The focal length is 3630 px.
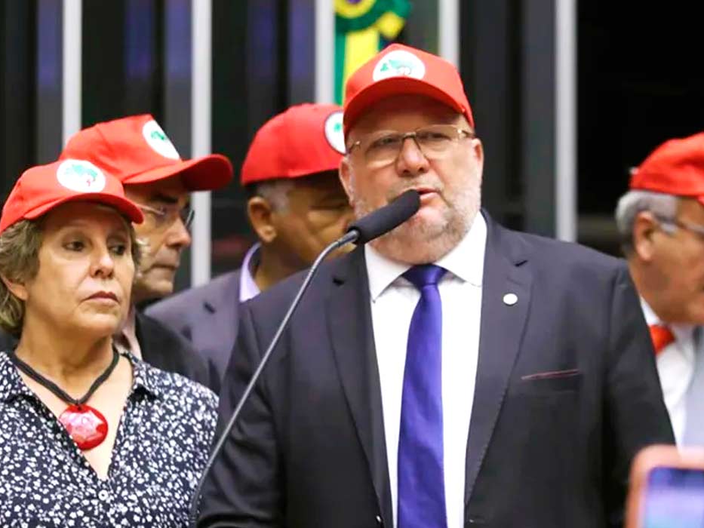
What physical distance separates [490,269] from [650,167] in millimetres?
3883

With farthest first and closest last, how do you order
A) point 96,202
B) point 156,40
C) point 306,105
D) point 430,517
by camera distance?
point 156,40 → point 306,105 → point 96,202 → point 430,517

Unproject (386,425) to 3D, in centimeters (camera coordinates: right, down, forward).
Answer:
(7, 33, 736)

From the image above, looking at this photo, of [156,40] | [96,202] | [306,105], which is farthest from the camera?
[156,40]

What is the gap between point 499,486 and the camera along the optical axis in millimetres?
7196

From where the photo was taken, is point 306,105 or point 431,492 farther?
point 306,105

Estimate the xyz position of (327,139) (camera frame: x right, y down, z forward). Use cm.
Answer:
(-8, -38, 1120)

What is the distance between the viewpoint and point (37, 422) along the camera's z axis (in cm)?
816

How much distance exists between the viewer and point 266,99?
51.2 feet

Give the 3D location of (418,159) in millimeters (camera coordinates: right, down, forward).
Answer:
(140, -220, 7649)

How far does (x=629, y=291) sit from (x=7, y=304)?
5.84 ft

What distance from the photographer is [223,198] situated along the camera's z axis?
50.7ft

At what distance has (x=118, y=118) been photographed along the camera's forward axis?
15.0 meters

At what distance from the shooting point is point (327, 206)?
36.6 feet

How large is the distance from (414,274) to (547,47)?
8.88m

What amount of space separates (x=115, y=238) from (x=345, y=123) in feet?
3.09

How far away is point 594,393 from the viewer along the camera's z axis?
735cm

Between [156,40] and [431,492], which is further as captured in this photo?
[156,40]

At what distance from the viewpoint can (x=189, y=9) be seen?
1529 cm

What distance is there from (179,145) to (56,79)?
701 millimetres

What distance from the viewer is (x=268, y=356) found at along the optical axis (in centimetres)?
669

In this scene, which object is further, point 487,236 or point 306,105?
point 306,105

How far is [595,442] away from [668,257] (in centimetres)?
371
